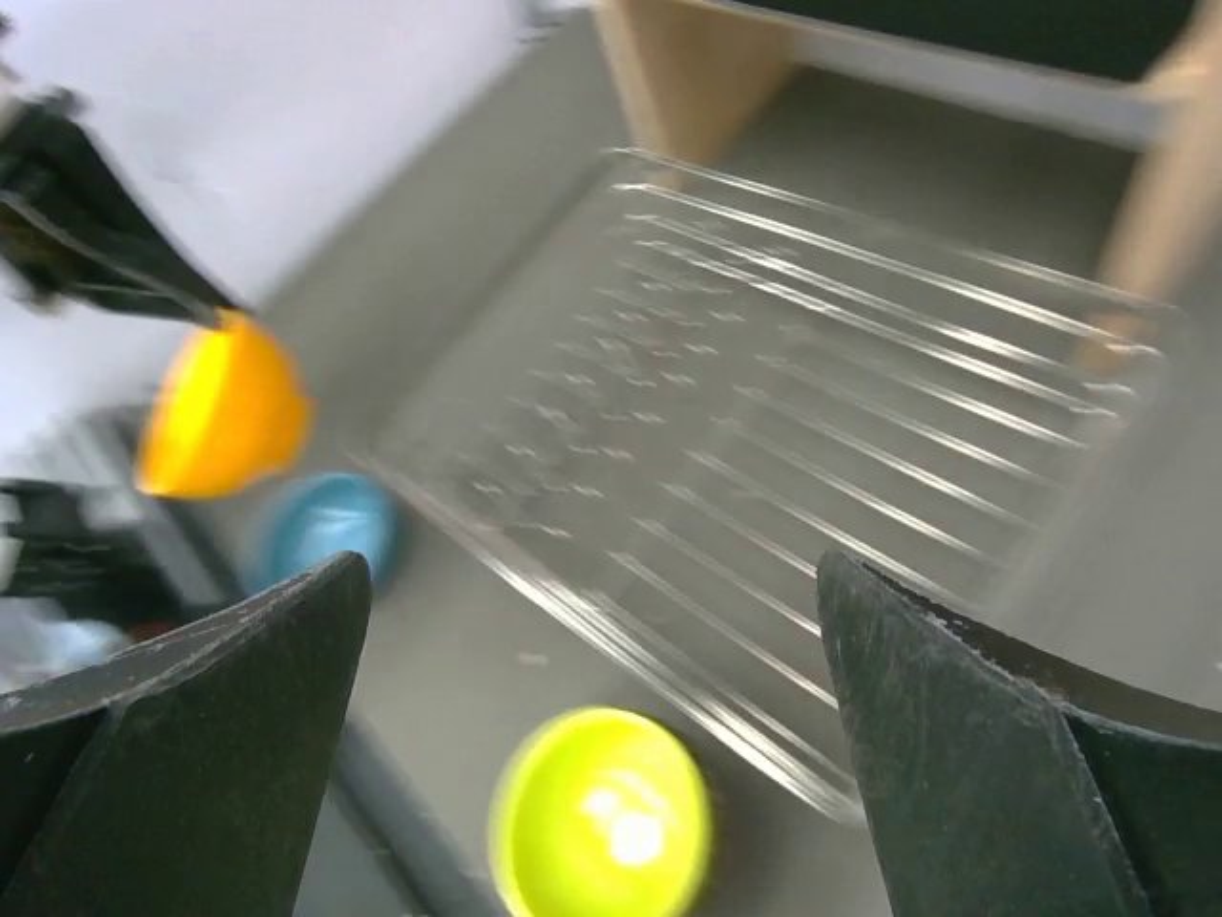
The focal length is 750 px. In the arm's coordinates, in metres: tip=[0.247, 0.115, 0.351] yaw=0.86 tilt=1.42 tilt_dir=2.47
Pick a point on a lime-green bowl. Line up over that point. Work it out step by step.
Lime-green bowl: at (600, 826)
Where the gripper would land: (766, 792)
Offset right in the image ≈ -0.088 m
Offset up in the image ≈ -0.019 m
Image right, in the arm's axes = (cos(yaw), sin(yaw)) = (cos(0.86), sin(0.86)) = (0.652, 0.758)
Image up, in the arm's axes = (-sin(yaw), cos(yaw)) = (-0.758, 0.652)
Move = offset right × image right + offset up × image up = -0.088 × (0.652, 0.758) + (-0.019) × (-0.758, 0.652) = (-0.043, -0.079) m
Goal = tip + move = (0.247, 0.115) + (-0.043, -0.079) = (0.204, 0.036) m
Length of the move = √((-0.043)² + (-0.079)²) = 0.090 m
Lined up before the move (within 0.02 m)? 0.090 ≥ 0.02, so no
